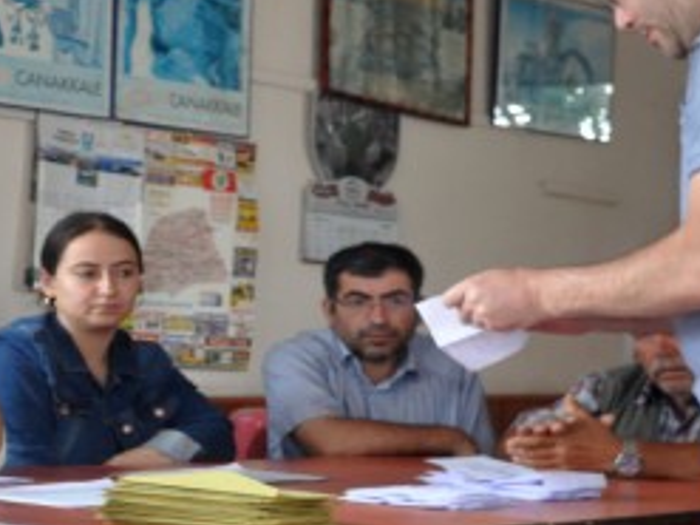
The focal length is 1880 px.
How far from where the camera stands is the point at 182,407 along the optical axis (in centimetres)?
391

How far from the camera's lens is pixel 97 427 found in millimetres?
3736

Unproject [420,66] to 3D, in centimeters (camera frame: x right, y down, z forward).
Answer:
(22, -62, 603)

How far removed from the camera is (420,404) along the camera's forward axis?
165 inches

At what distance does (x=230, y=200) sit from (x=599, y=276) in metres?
3.31

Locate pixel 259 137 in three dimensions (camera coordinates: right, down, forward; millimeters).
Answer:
(-263, -361, 5457)

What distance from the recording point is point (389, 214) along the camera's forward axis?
234 inches

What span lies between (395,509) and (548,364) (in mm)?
4107

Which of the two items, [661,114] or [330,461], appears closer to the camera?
[330,461]

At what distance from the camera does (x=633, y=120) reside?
7.18 m

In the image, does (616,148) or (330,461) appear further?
(616,148)

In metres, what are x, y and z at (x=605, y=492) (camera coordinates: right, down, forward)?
(0.43, 0.39, 3.21)

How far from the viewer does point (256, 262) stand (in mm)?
5442

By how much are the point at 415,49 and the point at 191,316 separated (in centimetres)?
132

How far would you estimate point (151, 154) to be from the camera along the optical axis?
16.6 ft

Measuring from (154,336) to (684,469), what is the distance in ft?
6.23

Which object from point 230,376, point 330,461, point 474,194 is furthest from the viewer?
point 474,194

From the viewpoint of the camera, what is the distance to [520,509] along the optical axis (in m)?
2.82

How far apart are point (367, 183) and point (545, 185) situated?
1.06m

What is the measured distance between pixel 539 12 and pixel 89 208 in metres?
2.26

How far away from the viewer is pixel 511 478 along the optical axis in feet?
10.4

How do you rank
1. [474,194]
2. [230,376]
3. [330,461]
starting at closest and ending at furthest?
[330,461]
[230,376]
[474,194]

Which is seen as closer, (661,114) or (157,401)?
(157,401)
